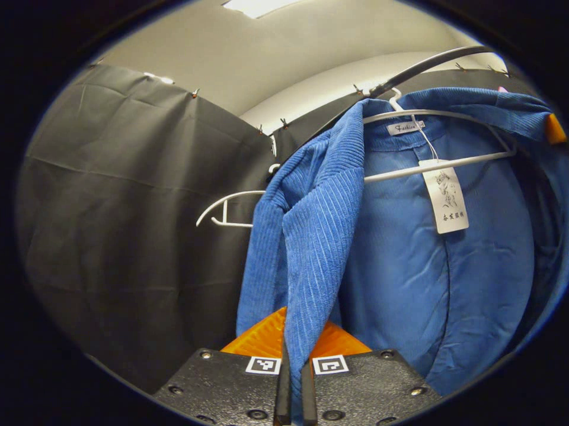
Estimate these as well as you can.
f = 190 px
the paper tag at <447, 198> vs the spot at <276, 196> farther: spot at <276, 196>
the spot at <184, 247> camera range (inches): 24
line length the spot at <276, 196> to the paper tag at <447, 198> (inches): 7
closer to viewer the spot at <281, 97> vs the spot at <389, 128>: spot at <389, 128>
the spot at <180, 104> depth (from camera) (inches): 26
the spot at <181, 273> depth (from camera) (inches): 22
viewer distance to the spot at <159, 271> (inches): 20
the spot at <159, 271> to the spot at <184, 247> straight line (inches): 6
